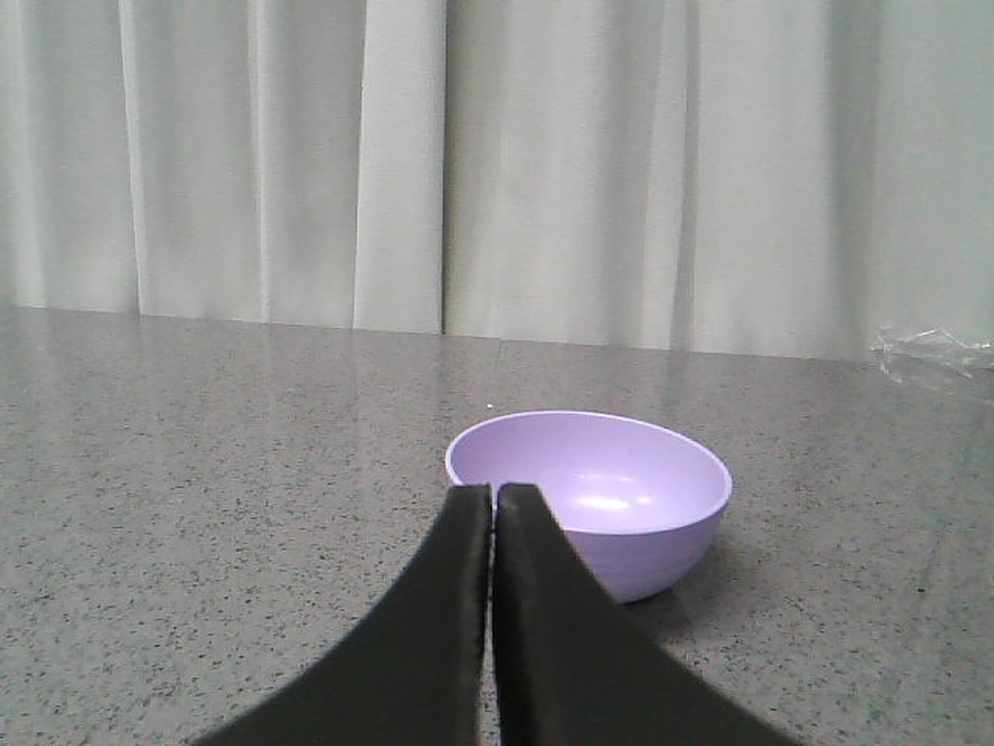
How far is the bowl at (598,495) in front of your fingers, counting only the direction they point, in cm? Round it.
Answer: 26
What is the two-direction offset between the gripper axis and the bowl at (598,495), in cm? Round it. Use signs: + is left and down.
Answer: (-6, 15)
